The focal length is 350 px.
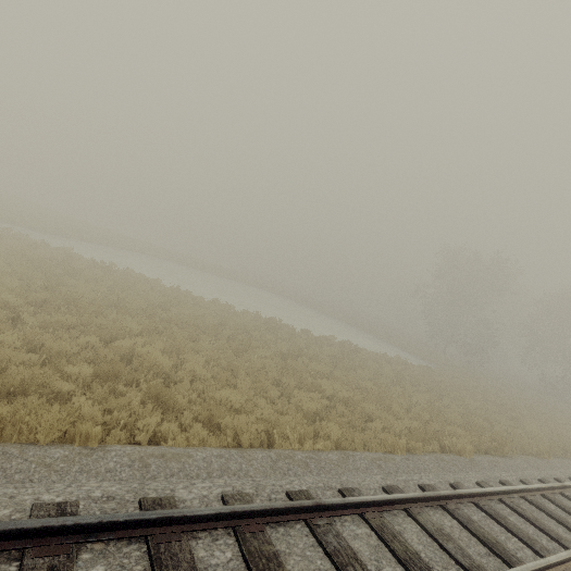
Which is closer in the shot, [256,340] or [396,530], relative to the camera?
[396,530]

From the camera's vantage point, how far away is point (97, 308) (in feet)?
38.8

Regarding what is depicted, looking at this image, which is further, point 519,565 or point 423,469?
point 423,469

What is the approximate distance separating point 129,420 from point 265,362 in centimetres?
640

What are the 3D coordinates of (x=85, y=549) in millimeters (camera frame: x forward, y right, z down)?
(3622, -1942, 2562)

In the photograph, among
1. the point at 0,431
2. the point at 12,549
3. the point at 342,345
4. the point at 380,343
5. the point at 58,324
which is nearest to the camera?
the point at 12,549

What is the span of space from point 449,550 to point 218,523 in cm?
362

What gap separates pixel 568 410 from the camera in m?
30.3

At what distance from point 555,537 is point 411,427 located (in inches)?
193

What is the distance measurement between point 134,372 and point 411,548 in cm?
648

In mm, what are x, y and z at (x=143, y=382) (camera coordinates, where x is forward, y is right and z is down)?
(8806, -3482, 2359)

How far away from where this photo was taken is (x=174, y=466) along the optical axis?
18.1ft

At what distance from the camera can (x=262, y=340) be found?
655 inches

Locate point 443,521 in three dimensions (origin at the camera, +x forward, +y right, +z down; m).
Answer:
(6.30, 2.75, 4.09)

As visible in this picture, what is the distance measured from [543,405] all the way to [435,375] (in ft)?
39.3

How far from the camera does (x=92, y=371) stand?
7781mm

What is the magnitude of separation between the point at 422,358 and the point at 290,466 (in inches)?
1274

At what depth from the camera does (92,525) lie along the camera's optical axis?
3.66 meters

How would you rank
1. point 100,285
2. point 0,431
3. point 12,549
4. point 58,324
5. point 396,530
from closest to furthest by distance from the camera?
point 12,549 < point 0,431 < point 396,530 < point 58,324 < point 100,285

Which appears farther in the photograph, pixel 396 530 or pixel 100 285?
pixel 100 285
